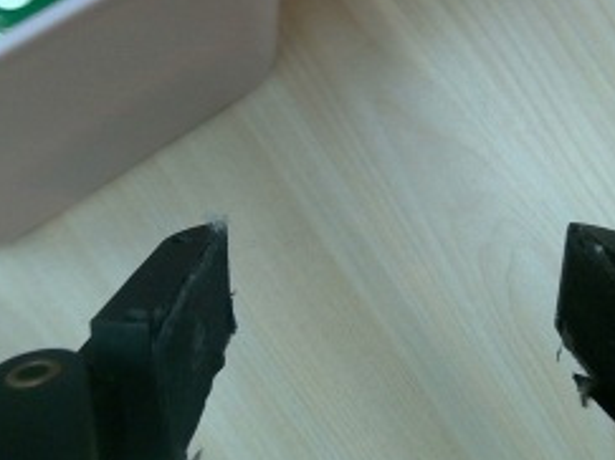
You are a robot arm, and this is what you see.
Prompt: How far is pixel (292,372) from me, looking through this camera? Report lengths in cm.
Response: about 22.8 cm

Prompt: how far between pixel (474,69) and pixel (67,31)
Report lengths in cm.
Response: about 17.6 cm

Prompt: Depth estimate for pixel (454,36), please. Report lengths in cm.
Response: about 23.6 cm

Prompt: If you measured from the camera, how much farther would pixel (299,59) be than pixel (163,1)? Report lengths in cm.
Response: about 11.1 cm

